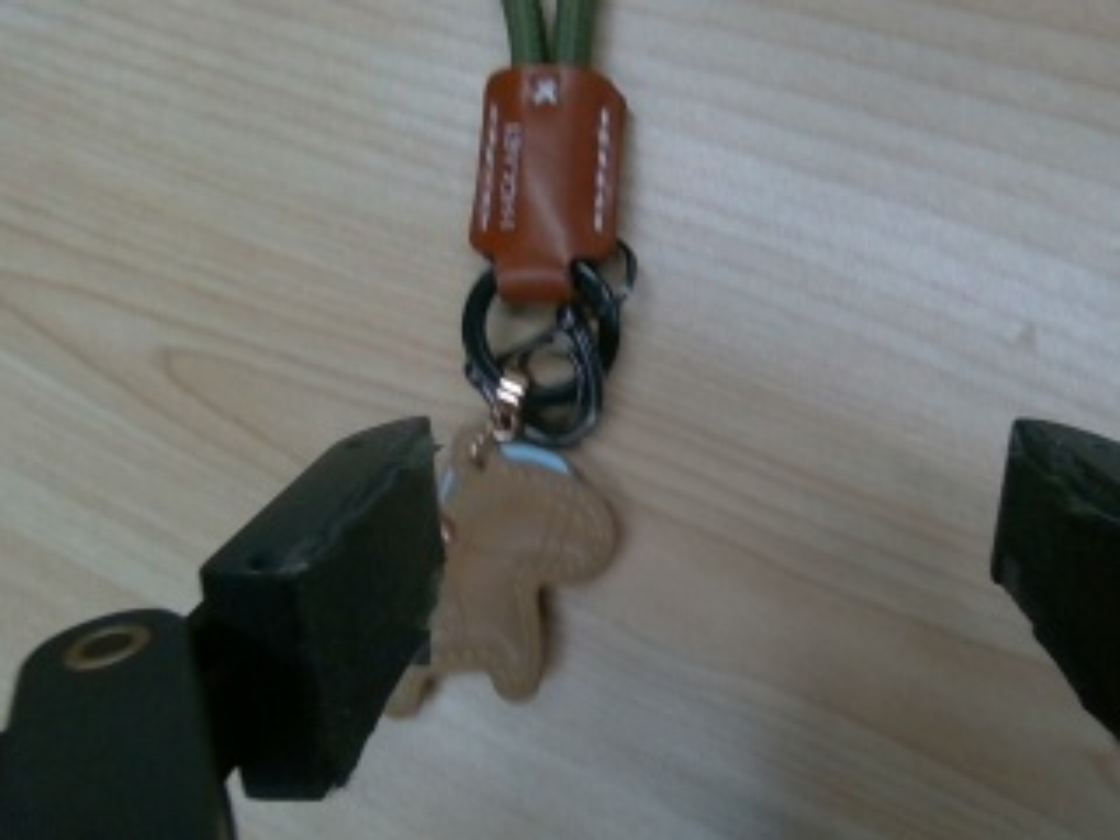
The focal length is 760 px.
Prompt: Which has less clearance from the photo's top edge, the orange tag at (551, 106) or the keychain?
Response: the orange tag

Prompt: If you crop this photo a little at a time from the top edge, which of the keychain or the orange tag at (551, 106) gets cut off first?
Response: the orange tag

